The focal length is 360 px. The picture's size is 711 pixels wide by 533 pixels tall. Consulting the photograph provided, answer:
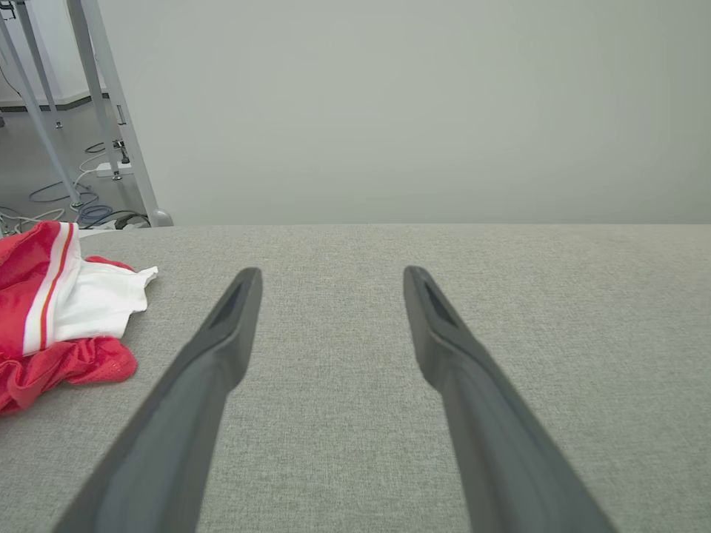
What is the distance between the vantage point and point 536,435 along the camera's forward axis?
0.063m

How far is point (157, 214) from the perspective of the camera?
0.716 meters

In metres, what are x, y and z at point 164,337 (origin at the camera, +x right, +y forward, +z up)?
(-0.159, 0.289, -0.059)

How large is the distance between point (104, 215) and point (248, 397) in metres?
1.255

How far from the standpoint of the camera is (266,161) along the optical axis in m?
0.646

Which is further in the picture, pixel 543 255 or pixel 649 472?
pixel 543 255

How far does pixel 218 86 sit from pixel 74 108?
2923mm

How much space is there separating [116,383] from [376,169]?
52.6 centimetres

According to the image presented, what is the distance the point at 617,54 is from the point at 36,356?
775mm

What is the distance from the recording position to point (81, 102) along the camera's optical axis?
8.492 feet

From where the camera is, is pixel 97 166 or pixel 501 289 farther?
pixel 97 166

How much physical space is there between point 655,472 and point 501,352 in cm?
10.9

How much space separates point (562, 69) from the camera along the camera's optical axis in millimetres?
558

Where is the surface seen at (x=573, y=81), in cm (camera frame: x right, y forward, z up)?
(33.1, 56.8, 28.2)

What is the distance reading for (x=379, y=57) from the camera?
544 millimetres

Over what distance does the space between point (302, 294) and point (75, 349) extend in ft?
0.600

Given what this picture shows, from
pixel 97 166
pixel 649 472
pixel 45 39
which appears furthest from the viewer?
pixel 45 39

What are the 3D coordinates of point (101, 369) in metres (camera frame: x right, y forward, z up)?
(-0.185, 0.246, -0.075)

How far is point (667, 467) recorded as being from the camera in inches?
9.06

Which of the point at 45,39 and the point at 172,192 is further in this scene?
the point at 45,39

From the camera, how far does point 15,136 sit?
1.907 m

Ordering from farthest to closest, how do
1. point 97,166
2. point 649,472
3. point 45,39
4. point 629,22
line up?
1. point 45,39
2. point 97,166
3. point 629,22
4. point 649,472

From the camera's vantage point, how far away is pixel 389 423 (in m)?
0.243
